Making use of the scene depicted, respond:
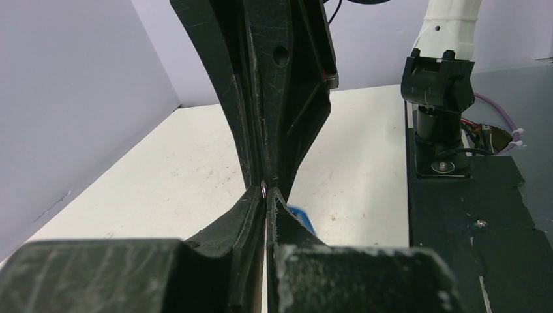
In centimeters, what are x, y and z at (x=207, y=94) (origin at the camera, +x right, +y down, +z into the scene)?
(-23.4, -22.5, 97.2)

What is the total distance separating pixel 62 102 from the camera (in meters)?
0.67

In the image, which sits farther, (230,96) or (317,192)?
(317,192)

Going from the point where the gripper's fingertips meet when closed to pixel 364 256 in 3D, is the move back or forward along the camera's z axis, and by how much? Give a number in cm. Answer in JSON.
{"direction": "back", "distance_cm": 11.7}

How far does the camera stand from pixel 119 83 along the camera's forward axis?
803mm

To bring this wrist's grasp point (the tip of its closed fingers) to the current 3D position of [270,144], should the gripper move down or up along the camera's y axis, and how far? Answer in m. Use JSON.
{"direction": "up", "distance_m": 0.025}

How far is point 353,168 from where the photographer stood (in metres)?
0.48

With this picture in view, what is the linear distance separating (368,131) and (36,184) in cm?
72.8

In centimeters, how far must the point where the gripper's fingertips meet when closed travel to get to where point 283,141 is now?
2.9

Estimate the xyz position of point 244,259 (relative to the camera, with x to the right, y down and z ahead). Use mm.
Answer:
(-8, 26, 73)

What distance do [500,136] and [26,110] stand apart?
91.5 cm

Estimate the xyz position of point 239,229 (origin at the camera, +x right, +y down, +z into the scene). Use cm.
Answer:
(-1.1, 2.1, 8.8)

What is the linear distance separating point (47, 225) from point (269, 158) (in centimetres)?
66.2

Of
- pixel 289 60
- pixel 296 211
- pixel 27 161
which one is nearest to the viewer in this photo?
pixel 289 60

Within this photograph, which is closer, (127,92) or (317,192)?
(317,192)

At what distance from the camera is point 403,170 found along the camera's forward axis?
1.471 feet

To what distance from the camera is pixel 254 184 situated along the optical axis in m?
0.15

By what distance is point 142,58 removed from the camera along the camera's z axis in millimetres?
871

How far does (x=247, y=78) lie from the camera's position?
0.15m

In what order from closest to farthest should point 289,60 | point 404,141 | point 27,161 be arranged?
point 289,60 → point 404,141 → point 27,161

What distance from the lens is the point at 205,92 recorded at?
3.177ft

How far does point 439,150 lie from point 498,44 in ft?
1.23

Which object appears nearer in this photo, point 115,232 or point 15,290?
point 15,290

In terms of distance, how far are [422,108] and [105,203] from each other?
63.8 cm

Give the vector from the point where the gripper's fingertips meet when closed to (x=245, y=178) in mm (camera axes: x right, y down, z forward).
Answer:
(-12, -6, 12)

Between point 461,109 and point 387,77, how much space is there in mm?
372

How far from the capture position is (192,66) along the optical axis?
0.92m
